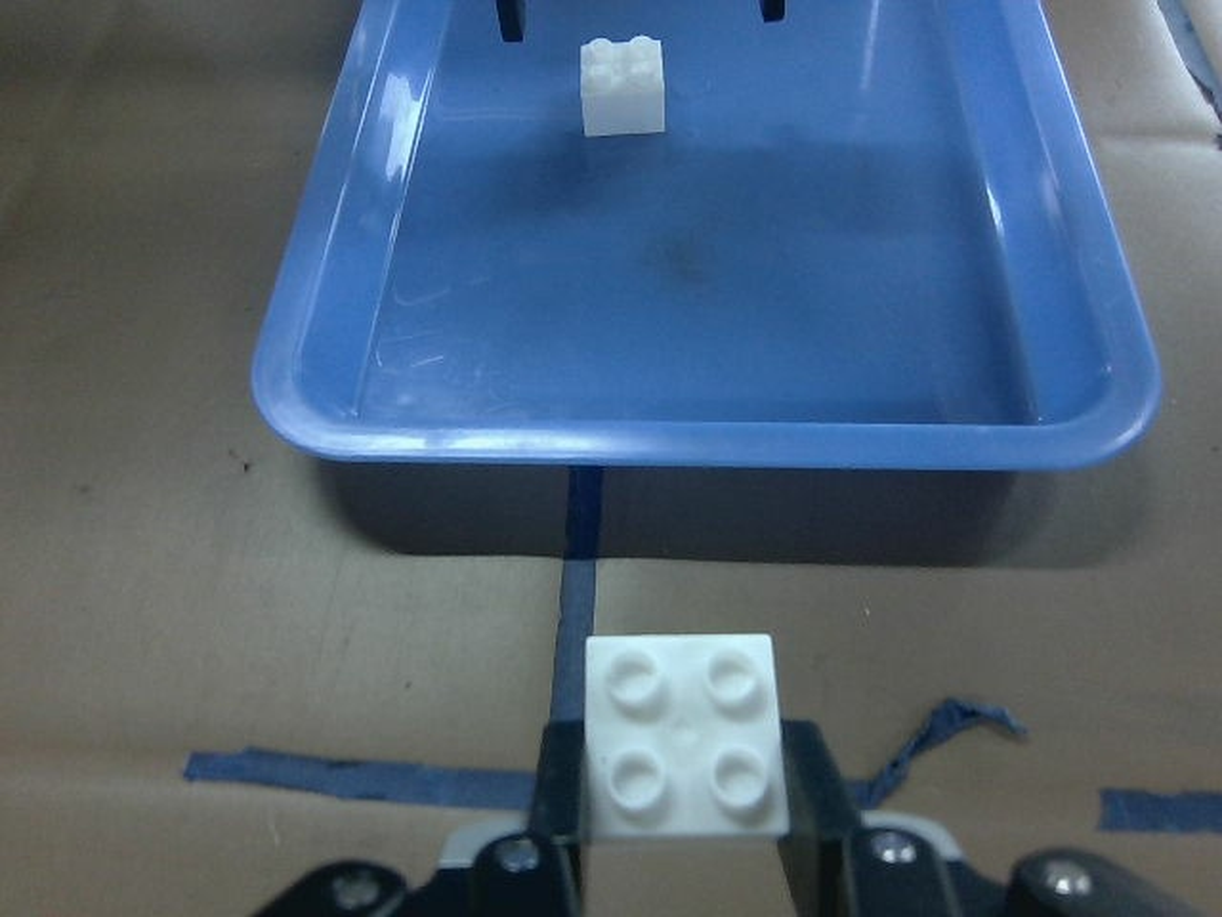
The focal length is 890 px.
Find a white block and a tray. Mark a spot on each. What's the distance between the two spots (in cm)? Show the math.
White block: at (680, 707), depth ≈ 14.6 cm
Tray: at (854, 266), depth ≈ 31.3 cm
Gap across the image ≈ 13.1 cm
Depth gap = 31.3 - 14.6 = 16.7 cm
Straight-line distance = √(gap across the image² + depth gap²) = √(13.1² + 16.7²) = 21.2 cm
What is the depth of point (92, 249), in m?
0.338
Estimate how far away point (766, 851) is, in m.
0.219
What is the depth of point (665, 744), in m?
0.144
